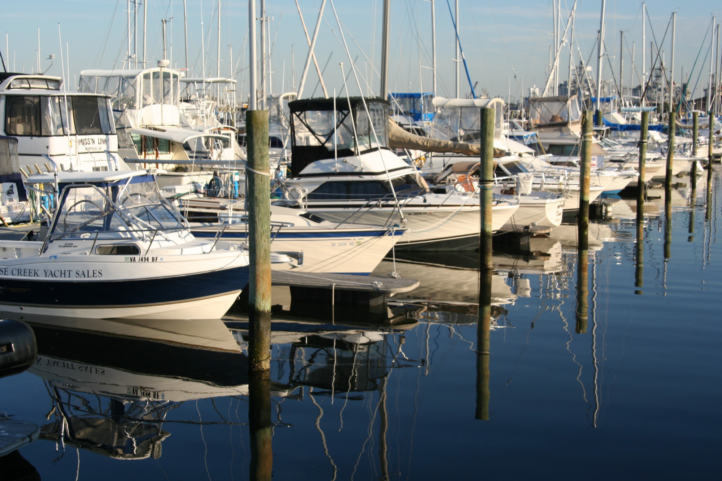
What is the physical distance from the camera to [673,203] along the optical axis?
26.3 m

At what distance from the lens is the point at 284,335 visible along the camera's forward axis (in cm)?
1021

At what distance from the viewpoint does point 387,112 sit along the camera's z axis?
53.2 ft

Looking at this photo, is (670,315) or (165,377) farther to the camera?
(670,315)

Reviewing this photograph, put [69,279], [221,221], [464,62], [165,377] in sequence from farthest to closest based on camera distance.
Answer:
[464,62]
[221,221]
[69,279]
[165,377]

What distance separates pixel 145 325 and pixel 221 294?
48.1 inches

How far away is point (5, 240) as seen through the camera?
35.7 feet

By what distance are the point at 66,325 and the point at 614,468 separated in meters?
7.92

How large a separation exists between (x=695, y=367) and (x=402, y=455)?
433 centimetres

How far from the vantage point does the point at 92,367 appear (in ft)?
28.6

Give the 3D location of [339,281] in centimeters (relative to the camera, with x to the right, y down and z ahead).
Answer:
(-36, 70, 1183)

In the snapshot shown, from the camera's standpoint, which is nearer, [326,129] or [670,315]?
[670,315]

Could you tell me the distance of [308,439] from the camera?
21.7ft

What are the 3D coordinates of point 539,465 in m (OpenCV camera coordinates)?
(1.55, 1.95, 6.01)

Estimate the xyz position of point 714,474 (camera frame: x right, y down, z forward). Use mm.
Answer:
(2966, 1965, 5812)

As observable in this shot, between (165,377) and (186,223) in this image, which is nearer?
(165,377)

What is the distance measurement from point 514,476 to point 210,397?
3.51 m

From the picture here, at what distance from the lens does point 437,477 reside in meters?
5.85

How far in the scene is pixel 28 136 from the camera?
16.0 m

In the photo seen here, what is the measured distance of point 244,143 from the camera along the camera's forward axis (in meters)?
32.0

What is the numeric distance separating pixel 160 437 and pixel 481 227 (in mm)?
8104

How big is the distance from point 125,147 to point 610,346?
16910 mm

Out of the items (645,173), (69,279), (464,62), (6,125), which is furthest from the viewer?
(645,173)
